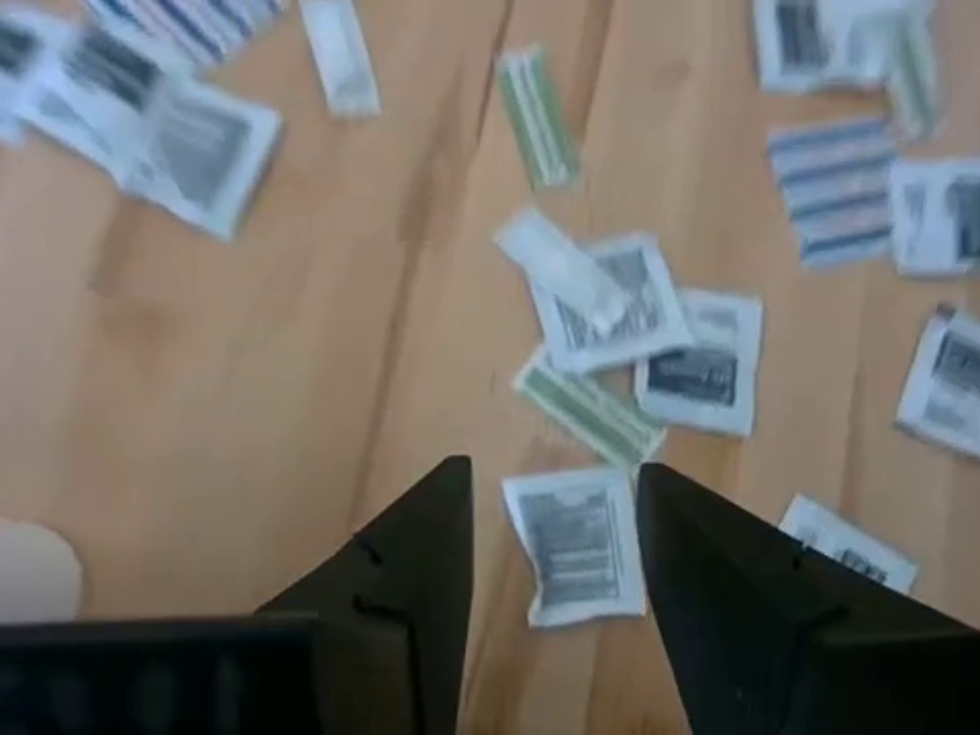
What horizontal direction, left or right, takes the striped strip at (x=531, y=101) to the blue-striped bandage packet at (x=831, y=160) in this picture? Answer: right
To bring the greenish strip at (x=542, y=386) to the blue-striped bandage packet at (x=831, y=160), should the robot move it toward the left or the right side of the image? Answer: right
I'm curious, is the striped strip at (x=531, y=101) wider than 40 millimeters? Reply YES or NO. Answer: NO.
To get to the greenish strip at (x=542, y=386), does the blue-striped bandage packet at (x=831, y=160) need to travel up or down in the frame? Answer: down
